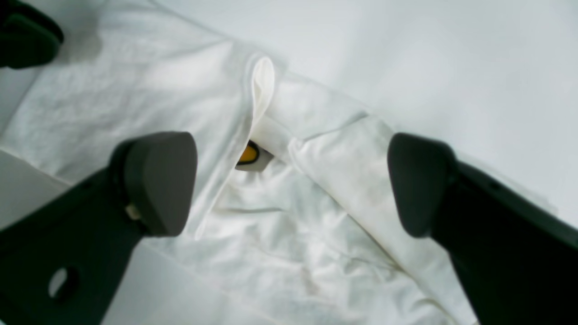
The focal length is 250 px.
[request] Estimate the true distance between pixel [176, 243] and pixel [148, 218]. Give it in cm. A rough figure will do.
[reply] around 18 cm
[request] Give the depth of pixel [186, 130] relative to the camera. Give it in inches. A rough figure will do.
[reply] around 10 in
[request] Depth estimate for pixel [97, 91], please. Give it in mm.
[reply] around 256 mm
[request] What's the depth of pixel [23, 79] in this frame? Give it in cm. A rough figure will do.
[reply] around 26 cm
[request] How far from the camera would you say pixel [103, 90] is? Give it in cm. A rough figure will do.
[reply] around 26 cm
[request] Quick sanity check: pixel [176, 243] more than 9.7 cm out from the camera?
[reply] yep
